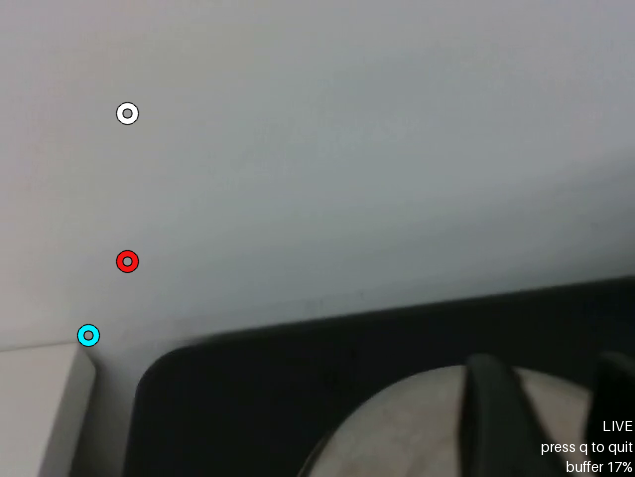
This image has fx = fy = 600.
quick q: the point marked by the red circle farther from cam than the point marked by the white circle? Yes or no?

yes

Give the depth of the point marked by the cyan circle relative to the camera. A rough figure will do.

459 mm

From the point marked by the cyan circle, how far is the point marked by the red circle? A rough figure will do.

83 mm

